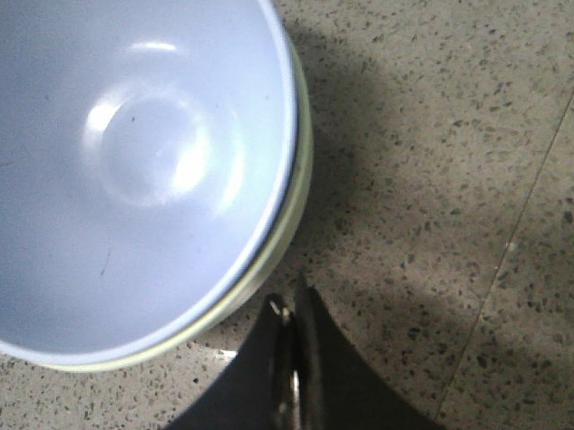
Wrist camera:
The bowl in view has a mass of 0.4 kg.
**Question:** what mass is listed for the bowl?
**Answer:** 0.4 kg

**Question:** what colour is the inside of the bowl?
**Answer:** The inside is a pale blue.

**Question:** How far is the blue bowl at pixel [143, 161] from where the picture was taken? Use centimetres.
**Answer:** ~18 centimeters

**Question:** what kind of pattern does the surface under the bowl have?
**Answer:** It's speckled with lots of small dark flecks.

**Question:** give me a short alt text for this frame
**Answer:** Bowl on a stone-like surface near a dark gripper

